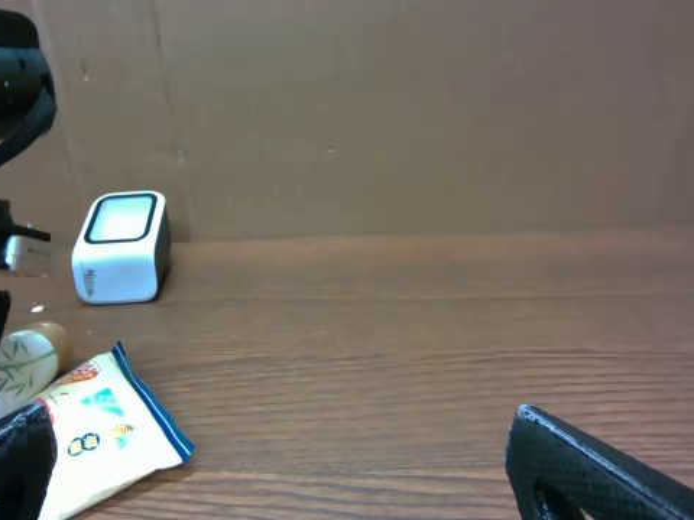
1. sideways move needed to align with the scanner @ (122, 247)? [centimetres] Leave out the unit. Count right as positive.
-16.6
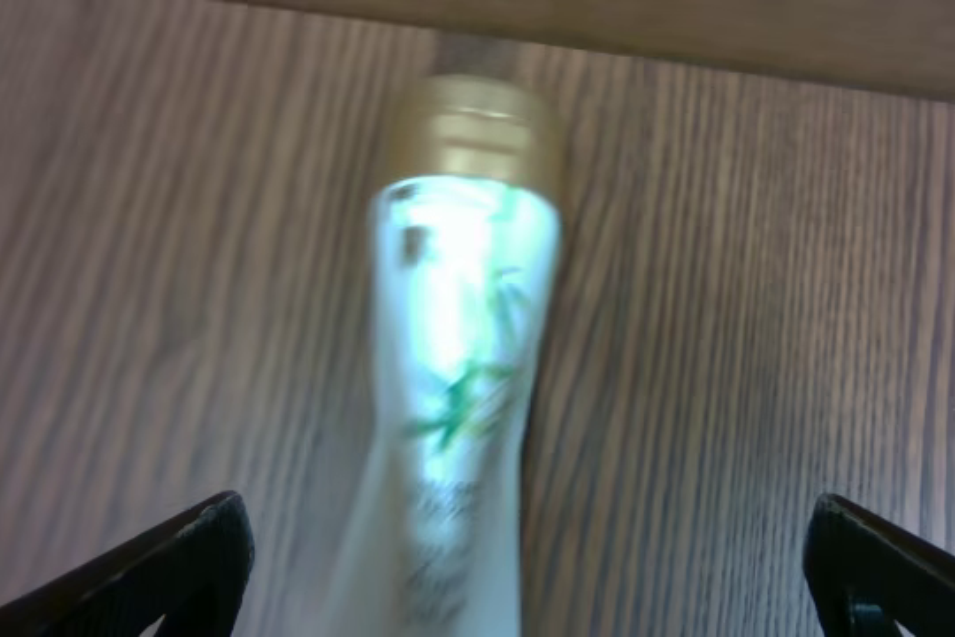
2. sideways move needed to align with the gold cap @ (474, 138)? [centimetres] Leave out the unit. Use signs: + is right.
-1.2
